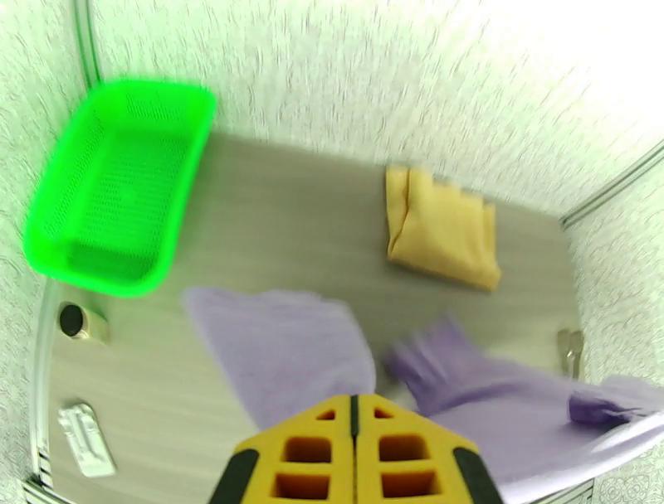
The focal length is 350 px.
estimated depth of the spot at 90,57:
0.393 m
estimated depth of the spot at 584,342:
0.715 m
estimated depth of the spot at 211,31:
0.409 m
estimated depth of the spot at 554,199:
0.762 m
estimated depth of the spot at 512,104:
0.522 m
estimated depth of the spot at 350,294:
0.567 m
